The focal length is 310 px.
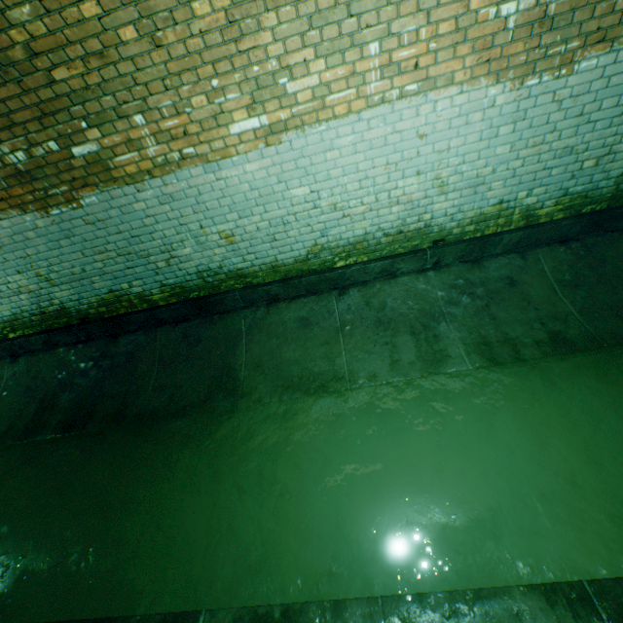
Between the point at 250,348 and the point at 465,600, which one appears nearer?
the point at 465,600

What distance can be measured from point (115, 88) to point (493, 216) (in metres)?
4.06

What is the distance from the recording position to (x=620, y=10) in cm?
253

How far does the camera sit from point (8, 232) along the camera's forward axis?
362cm

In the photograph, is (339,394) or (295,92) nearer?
(295,92)

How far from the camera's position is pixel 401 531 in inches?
94.5

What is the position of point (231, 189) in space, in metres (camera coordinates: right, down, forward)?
(-0.87, -1.33, 3.38)

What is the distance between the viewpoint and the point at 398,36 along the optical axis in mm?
2578

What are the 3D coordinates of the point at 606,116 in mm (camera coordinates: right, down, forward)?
(2884, -1905, 3041)

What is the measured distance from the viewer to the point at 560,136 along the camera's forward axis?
3.15 m

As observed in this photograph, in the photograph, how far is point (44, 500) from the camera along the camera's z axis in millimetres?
3324

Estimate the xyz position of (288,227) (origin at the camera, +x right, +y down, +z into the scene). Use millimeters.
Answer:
(-271, -998, 3691)

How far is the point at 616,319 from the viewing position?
125 inches

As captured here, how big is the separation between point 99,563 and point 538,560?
3.50 meters

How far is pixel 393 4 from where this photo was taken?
2436 millimetres

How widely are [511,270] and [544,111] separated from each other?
162 cm

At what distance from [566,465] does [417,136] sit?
3.18 meters

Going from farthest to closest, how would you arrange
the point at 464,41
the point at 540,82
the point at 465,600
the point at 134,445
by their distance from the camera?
the point at 134,445 > the point at 540,82 > the point at 464,41 > the point at 465,600

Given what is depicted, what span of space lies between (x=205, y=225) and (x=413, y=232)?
2475 mm

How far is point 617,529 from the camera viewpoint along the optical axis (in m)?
2.13

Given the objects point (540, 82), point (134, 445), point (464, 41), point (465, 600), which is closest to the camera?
point (465, 600)

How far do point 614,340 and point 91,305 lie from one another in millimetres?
6190
